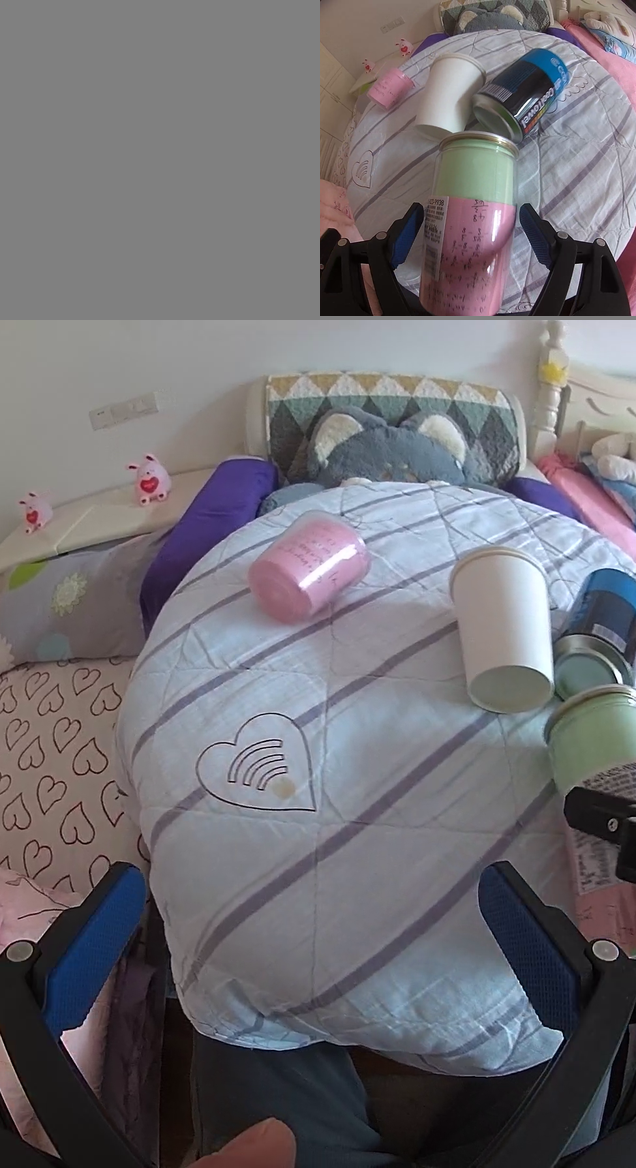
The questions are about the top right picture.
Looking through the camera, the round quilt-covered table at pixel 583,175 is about 4.9in away.
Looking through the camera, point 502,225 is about 3.2in away.
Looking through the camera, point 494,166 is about 3.7in away.
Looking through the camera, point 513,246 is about 4.6in away.
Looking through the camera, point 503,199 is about 3.5in away.
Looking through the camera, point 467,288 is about 2.4in away.
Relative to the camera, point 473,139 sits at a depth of 3.8in.
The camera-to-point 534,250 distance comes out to 3.2in.
